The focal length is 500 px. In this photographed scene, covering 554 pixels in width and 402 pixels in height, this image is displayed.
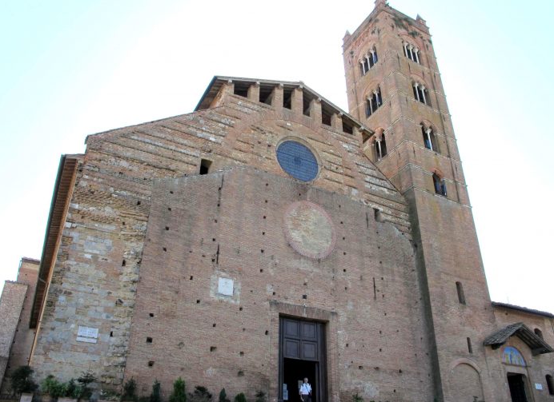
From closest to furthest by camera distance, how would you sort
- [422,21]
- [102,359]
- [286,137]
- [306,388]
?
[102,359]
[306,388]
[286,137]
[422,21]

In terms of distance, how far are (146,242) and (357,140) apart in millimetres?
11563

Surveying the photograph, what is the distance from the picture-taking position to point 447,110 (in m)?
27.6

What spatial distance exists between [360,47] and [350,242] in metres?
16.6

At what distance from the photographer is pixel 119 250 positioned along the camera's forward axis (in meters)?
14.4

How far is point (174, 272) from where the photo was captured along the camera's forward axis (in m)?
15.0

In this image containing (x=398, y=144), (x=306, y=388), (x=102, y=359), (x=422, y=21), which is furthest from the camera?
(x=422, y=21)

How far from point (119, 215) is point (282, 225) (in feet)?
18.9

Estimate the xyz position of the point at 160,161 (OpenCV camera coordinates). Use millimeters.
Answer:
(-3896, -1340, 16720)

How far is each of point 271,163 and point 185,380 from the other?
28.7 feet

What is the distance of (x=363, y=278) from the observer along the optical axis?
61.3 ft

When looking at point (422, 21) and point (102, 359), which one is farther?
point (422, 21)

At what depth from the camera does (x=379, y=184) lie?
2191cm

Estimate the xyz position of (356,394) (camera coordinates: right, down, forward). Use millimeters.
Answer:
(2601, 6323, 16308)

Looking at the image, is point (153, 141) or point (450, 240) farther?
point (450, 240)

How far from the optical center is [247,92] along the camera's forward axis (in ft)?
69.3

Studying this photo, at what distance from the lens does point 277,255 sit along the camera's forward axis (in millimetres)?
17217

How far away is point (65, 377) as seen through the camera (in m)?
12.3

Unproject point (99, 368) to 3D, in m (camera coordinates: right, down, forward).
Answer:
(-4.52, 4.27, 12.75)

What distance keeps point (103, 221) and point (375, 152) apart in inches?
630

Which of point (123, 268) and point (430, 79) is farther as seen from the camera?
point (430, 79)

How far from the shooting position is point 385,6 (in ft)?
100

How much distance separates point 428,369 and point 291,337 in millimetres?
5704
